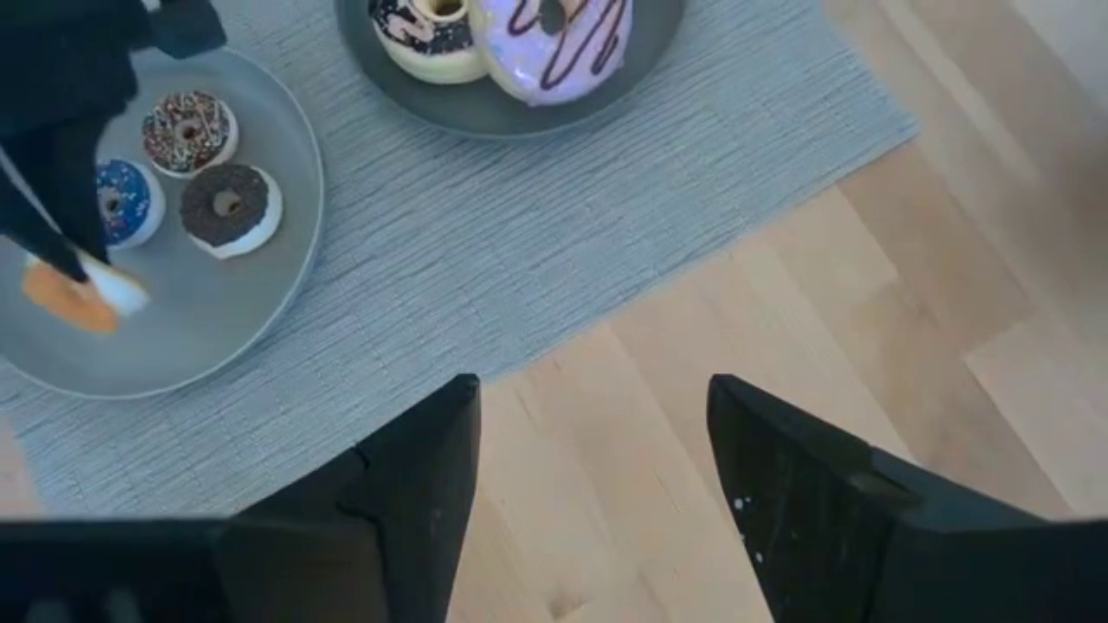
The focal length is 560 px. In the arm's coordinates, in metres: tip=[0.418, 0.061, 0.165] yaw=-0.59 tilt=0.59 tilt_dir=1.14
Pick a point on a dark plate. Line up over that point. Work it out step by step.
Dark plate: at (487, 113)
Spot straight below the gripper: (612, 420)
Error right in the picture ≈ -0.063 m
Error up in the picture ≈ 0.162 m
Picture right, in the arm's axes = (cos(yaw), sin(yaw)) = (cos(-0.59), sin(-0.59)) = (0.831, -0.556)
Picture up, in the arm's axes = (-sin(yaw), cos(yaw)) = (0.556, 0.831)
Move = error right × picture right + error up × picture up = -0.063 × (0.831, -0.556) + 0.162 × (0.556, 0.831) = (0.038, 0.170) m
Goal = tip + move = (0.418, 0.061) + (0.038, 0.170) = (0.456, 0.231) m
Length of the move = √(0.038² + 0.170²) = 0.174 m
Lined up before the move (within 0.02 m)? 0.174 ≥ 0.02, so no
